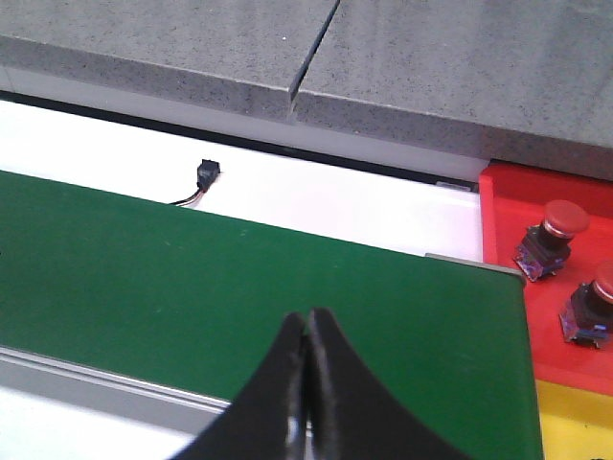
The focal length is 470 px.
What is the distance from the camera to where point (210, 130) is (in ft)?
1.88

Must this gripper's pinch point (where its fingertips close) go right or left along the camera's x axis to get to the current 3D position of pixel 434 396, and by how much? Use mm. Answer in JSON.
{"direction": "right", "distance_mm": 79}

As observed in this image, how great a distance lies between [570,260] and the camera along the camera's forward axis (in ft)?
1.54

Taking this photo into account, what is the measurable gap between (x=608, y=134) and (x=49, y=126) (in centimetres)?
61.4

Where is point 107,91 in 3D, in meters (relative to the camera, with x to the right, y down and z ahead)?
(-0.231, -0.150, 0.561)

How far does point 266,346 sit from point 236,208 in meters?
0.21

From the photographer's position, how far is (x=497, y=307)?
13.69 inches

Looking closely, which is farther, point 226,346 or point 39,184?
point 39,184

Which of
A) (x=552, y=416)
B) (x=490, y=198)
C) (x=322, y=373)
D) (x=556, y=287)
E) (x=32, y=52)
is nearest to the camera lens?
(x=322, y=373)

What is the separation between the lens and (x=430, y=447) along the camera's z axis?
0.06 metres

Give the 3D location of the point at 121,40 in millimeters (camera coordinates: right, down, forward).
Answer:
(-206, -201, 538)

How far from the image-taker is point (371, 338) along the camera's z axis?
1.061 ft

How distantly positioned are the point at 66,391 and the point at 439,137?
39.8 centimetres

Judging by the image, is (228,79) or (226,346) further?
(228,79)

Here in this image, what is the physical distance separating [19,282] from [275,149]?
1.029 ft

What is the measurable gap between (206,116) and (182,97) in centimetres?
3.7

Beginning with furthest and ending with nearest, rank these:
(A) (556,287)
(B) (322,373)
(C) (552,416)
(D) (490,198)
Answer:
(D) (490,198) > (A) (556,287) > (C) (552,416) > (B) (322,373)

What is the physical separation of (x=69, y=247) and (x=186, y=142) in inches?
9.48

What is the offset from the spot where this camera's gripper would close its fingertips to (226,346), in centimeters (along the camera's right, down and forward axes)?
(-5.4, 5.2, 19.6)

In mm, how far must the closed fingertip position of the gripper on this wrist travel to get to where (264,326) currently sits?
215

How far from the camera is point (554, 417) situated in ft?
1.19

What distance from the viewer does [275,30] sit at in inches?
22.97

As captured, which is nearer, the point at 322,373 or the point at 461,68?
the point at 322,373

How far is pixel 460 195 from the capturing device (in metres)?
0.53

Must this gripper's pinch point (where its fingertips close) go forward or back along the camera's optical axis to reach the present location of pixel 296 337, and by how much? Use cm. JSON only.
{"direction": "back", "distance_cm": 2.0}

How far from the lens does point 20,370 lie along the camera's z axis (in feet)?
1.06

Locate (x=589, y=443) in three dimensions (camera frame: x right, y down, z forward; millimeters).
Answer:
(211, 166, 351)
